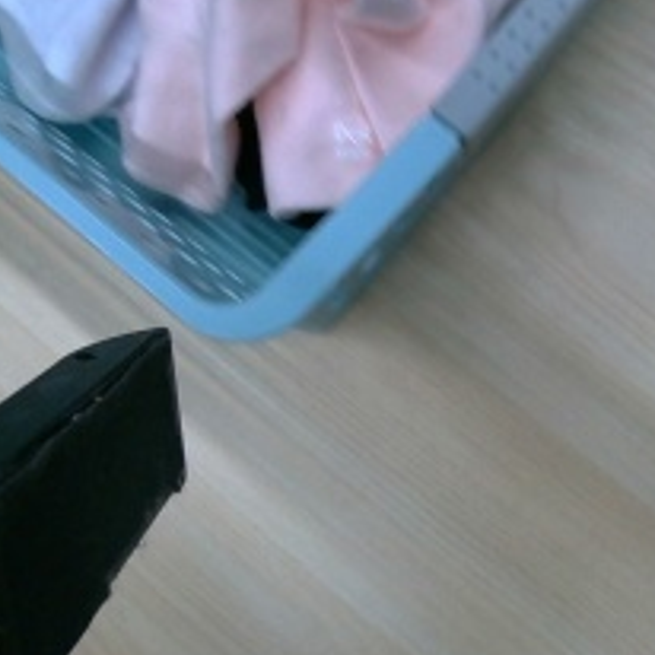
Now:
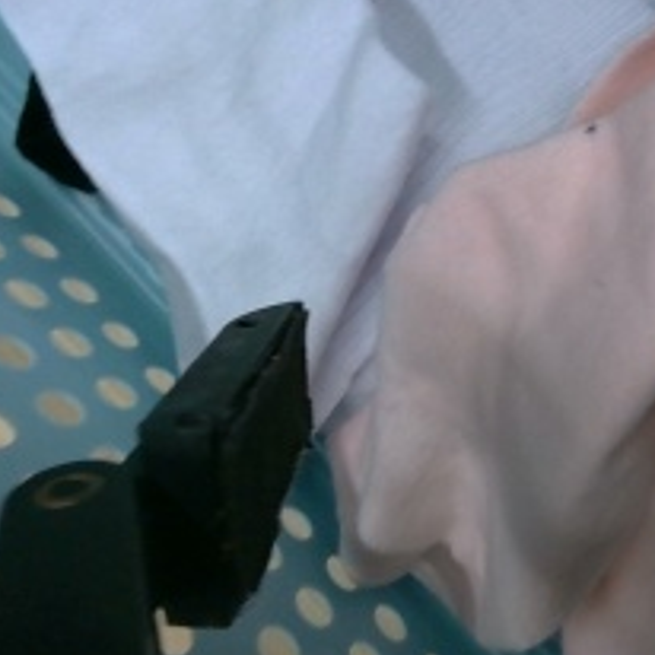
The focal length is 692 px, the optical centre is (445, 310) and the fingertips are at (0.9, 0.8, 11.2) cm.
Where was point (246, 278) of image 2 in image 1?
[54, 5]
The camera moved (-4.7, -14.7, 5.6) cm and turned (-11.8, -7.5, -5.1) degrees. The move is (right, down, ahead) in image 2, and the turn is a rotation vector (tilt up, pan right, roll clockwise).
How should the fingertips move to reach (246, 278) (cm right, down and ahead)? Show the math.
In image 1: (54, 5)
Lens distortion: small
With the camera's turn undone = (54, 5) rotated by (11.8, 7.5, 5.1) degrees = (162, -191)
Parallax in y = -191 - 278 = -469 px
Pixels from centre = -191 - 310 = -501 px
Depth = (focal length · move down - pixels from centre · move ahead) / parallax = (692 · (-14.7) - (-501) · 5.6) / (-469) = (-10172.4 - (-2805.6)) / (-469) = -7366.8 / (-469) = 15.7 cm
Right of the camera = (x - centre x) · depth / focal length = (246 - 445) · 15.7 / 692 = -4.5 cm
Down from the camera = (y - centre y) · depth / focal length = (278 - 310) · 15.7 / 692 = -0.7 cm
Offset = (right, down, depth) - fingertips = (-4.5, -0.7, 15.7) - (0.9, 0.8, 11.2) = (-5.4, -1.5, 4.5) cm
If I closed now, would that point be between the fingertips? no
